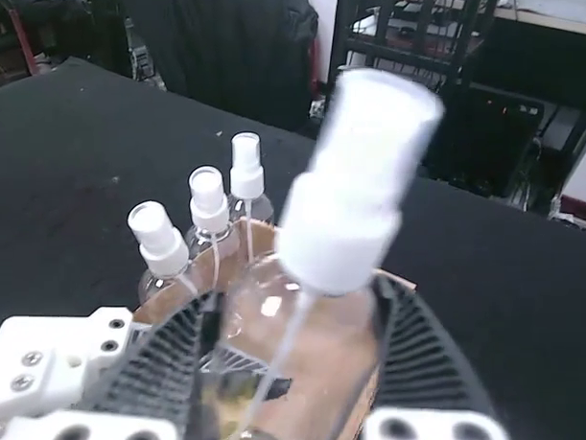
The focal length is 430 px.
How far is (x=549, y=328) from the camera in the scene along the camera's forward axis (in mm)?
349

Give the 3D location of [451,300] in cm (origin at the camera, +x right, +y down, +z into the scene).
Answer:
(13.1, 6.7, 36.3)

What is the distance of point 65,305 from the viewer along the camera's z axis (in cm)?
33.5

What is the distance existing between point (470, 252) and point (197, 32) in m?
0.696

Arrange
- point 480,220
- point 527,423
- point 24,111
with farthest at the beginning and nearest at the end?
point 24,111 > point 480,220 > point 527,423

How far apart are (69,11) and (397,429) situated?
2.072 meters

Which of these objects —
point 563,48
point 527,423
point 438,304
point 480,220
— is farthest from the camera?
point 563,48

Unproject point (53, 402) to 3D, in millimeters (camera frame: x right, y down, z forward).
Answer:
(-73, 55, 132)

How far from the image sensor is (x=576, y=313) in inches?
14.16

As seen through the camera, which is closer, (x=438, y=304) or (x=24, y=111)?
(x=438, y=304)

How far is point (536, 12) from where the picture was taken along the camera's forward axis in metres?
1.273

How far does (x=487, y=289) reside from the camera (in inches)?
14.73

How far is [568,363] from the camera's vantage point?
0.327 m

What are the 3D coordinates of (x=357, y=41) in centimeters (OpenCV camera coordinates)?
(19.4, -54.0, 131.7)

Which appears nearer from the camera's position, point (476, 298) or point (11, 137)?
point (476, 298)

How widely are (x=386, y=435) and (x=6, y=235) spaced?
1.361 ft

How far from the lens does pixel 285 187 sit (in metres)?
0.458

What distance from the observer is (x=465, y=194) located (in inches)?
18.35

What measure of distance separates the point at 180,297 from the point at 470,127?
1476mm

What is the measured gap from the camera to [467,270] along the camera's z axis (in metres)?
0.387

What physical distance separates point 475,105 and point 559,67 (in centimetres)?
27.7

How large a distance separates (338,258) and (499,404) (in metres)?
0.271
